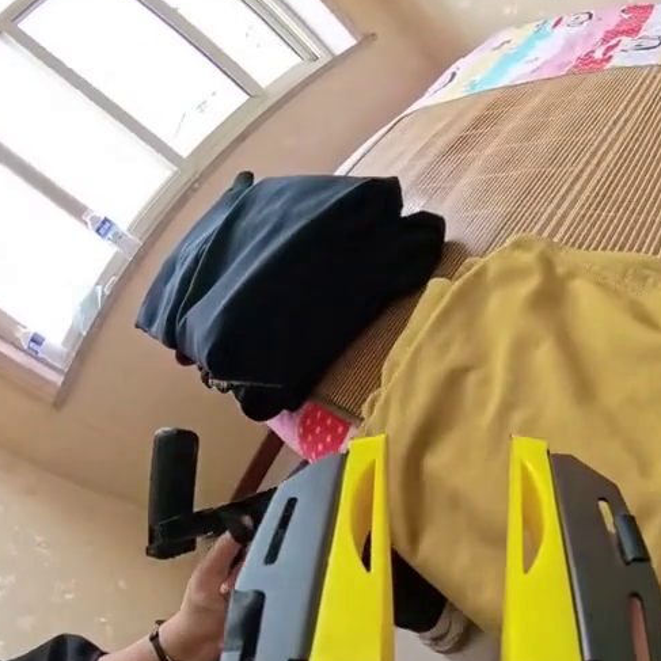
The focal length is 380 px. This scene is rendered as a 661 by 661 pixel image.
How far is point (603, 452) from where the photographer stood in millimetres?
177

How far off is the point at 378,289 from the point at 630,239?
0.289m

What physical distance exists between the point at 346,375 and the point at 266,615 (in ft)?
1.318

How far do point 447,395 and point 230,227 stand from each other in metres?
0.428

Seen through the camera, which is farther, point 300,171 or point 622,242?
point 300,171

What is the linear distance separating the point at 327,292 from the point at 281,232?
0.087m

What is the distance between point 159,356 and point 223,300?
122.9cm

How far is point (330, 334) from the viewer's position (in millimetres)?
472

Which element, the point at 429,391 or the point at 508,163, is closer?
the point at 429,391

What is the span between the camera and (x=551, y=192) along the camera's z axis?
0.425 metres

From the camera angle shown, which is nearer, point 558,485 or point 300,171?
point 558,485

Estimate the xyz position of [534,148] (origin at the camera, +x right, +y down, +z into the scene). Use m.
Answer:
(0.292, -0.311, 0.528)

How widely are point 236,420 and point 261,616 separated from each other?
165.3cm

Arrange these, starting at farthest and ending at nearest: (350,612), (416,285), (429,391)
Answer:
(416,285) → (429,391) → (350,612)

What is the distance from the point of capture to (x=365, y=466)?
9.7 cm

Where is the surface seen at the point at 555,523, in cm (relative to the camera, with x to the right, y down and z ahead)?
(4.9, 4.1, 6.5)

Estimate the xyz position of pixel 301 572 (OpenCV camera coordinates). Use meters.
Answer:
(-0.008, 0.048, 0.068)

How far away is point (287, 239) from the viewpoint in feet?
1.402

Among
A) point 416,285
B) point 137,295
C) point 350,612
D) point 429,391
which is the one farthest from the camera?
point 137,295

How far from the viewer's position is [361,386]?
0.422 metres

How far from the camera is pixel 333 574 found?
66 millimetres

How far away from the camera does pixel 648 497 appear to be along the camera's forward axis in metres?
0.141

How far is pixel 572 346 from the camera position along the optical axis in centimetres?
23.3
